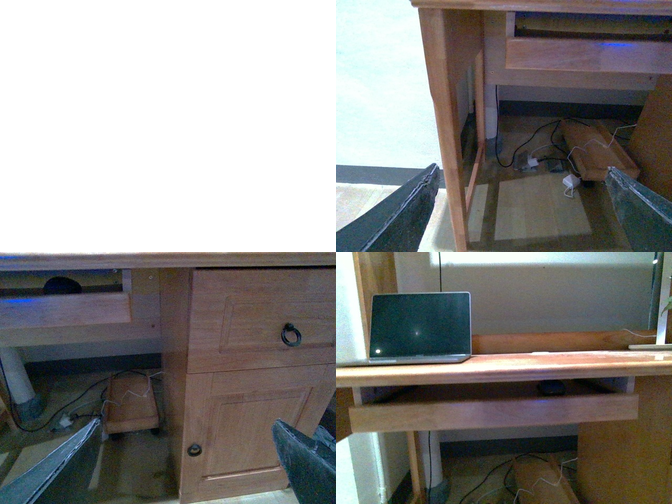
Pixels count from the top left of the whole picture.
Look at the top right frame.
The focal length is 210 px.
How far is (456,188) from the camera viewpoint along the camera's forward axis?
51.0 cm

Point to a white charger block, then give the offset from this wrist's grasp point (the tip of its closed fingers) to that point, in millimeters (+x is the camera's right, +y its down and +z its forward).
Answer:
(569, 182), offset (300, 225, 874)

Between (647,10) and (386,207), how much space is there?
35.5 cm

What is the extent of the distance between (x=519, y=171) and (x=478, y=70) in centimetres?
55.6

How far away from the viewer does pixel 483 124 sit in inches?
37.02

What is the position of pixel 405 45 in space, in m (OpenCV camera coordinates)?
(-0.288, -0.243, 0.609)

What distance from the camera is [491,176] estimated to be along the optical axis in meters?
1.044

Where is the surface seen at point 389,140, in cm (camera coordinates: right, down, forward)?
(-42.9, 4.3, 78.4)

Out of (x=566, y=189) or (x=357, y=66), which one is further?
(x=566, y=189)

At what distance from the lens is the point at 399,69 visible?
2.118 feet

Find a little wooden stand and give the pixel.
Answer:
(596, 154)

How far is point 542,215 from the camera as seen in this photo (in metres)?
0.858

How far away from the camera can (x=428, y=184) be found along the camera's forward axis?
0.087 meters

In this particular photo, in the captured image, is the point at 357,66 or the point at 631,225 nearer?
the point at 631,225

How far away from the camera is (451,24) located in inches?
13.52

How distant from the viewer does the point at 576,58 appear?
0.327m

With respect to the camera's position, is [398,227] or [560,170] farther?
[560,170]

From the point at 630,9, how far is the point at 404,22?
0.556 meters

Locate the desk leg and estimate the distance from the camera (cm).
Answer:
[443,105], 39.0 cm

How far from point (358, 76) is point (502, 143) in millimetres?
777
